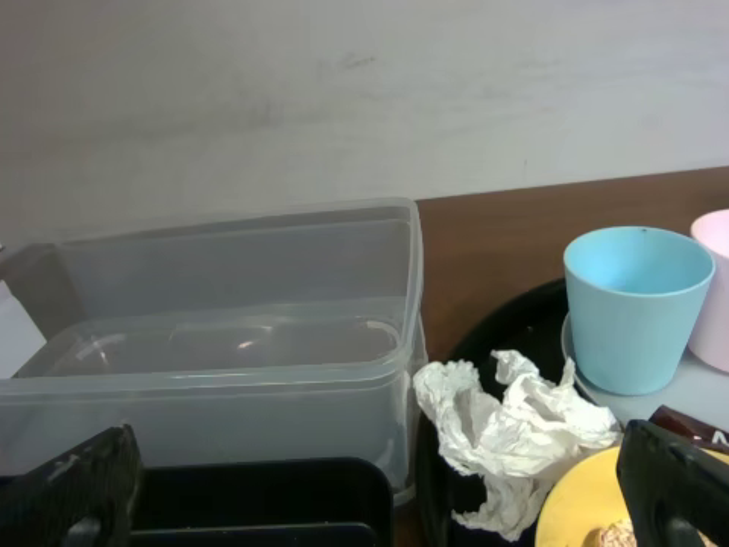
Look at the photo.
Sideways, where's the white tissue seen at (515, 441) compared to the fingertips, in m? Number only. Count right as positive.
0.065
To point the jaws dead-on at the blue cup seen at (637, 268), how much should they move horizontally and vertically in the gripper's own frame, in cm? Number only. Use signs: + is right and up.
(15.6, -5.8)
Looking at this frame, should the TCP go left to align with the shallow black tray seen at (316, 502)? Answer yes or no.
Yes.
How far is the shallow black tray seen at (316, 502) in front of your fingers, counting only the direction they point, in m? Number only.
0.105
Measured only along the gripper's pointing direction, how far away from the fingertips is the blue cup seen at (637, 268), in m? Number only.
0.204
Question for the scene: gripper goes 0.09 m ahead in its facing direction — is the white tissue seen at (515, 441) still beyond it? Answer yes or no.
Yes.
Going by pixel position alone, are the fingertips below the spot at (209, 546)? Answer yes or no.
No.
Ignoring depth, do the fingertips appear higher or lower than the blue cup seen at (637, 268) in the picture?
Lower.
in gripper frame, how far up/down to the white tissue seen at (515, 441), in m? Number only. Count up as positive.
-0.106
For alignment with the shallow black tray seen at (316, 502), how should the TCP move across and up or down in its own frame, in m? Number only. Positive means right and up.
(-0.034, -0.144)
